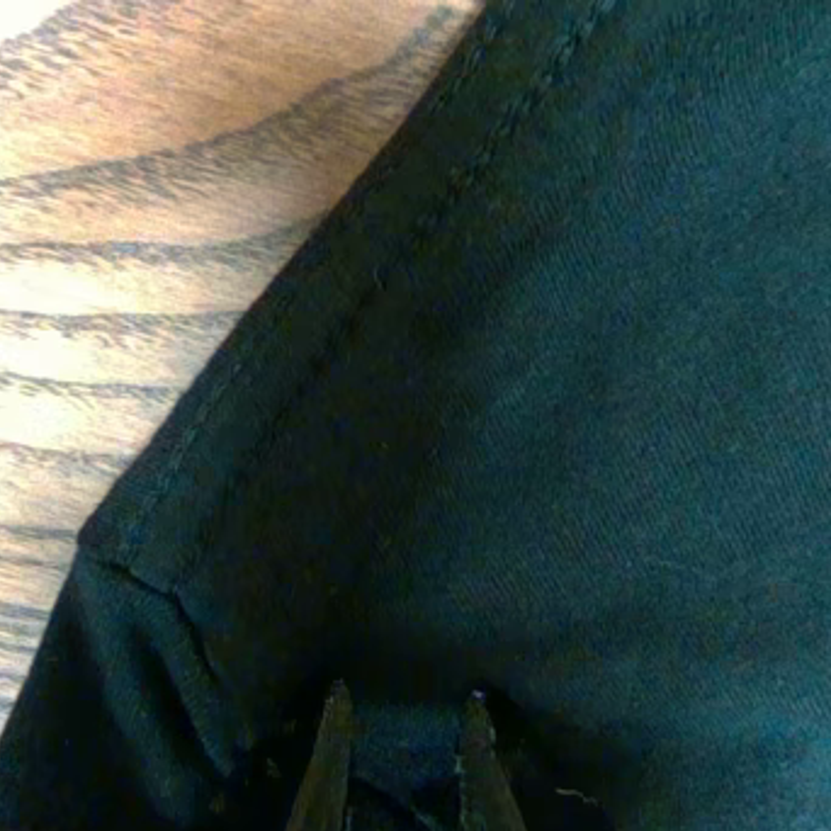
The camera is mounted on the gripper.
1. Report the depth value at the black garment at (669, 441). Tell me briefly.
Around 9.0 cm.
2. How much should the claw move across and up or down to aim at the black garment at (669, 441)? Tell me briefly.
The offset is 3.0 cm right and 3.3 cm up.
